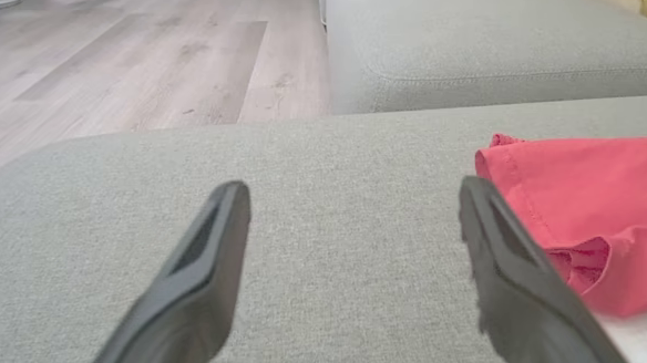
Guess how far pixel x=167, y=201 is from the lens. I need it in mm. 394 millimetres
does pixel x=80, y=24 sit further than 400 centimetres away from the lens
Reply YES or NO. NO
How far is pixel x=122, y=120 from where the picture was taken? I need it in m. 1.513 metres
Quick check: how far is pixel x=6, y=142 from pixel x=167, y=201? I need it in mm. 1253 millimetres
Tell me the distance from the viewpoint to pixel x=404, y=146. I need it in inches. 17.3 inches
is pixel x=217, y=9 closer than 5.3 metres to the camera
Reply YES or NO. YES
